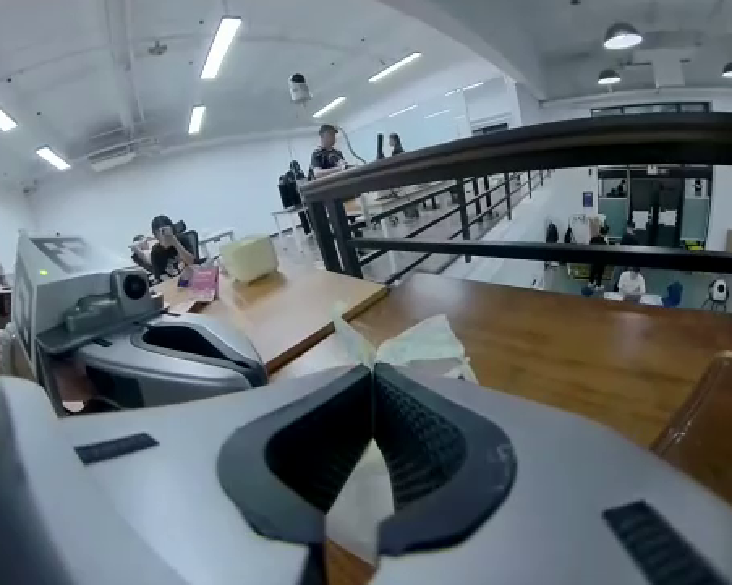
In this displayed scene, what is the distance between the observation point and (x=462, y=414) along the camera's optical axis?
0.234 ft

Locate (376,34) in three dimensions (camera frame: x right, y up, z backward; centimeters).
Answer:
(11.8, 389.6, -251.9)

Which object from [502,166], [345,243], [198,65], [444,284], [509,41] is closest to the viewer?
[502,166]

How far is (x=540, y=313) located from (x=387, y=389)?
0.343 m

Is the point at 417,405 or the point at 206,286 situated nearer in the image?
the point at 417,405

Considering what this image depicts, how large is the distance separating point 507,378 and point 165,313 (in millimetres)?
339

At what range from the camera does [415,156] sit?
18.82 inches

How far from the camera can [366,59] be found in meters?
3.190

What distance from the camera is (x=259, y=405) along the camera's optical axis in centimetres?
7.4

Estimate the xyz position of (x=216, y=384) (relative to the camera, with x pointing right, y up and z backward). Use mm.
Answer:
(-65, -42, -99)

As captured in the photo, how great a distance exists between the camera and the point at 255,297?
637mm

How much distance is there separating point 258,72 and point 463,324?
488.5 cm

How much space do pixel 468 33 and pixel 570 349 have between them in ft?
9.171

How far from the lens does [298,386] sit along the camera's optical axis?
3.54 inches

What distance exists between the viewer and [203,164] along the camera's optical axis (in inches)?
166.29

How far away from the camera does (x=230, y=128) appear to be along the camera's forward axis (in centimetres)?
425.4

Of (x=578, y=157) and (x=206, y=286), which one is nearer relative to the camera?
(x=578, y=157)

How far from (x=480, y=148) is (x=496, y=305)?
286 mm

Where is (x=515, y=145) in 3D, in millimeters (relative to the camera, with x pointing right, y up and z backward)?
(256, 243, -326)

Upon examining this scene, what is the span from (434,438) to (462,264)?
2.019 m

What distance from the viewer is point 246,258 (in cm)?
70.3

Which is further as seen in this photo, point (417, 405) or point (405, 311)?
point (405, 311)

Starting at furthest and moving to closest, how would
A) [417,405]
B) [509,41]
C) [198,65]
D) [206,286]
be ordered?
[198,65] → [509,41] → [206,286] → [417,405]
